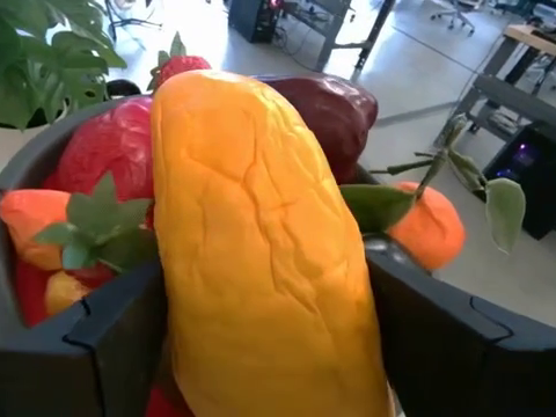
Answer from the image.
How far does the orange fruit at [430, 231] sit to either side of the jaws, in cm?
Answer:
7.2 cm to the right
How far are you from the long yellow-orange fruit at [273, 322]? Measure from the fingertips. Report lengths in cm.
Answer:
2.8 cm
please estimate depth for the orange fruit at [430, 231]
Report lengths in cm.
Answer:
16.1 cm
